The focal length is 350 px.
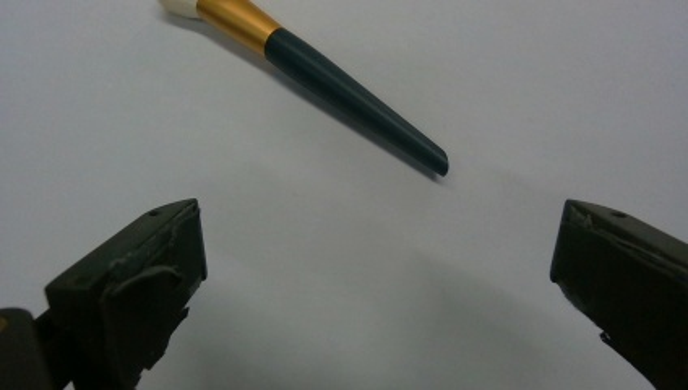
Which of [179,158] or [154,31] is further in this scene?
[154,31]

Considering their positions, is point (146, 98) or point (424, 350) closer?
point (424, 350)

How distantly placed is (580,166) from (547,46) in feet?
0.210

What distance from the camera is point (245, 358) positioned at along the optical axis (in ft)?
0.431

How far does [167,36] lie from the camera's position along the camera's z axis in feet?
0.612

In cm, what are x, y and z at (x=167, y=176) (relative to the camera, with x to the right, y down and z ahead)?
(-7.9, -0.8, 15.8)

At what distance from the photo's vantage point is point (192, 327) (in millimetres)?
136

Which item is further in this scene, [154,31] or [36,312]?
[154,31]

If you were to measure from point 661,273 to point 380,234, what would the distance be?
3.62 inches

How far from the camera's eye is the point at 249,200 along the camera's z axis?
0.152m

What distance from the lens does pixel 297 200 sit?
5.94 inches

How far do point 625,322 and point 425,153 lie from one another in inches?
3.46

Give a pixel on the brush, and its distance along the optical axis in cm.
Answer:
[325,77], 15.4 cm

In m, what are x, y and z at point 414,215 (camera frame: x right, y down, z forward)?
(0.029, 0.009, 0.146)

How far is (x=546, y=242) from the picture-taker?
5.47 inches

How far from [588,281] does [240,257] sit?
0.117 meters

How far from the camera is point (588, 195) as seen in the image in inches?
5.68

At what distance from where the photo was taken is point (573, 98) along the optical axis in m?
0.160
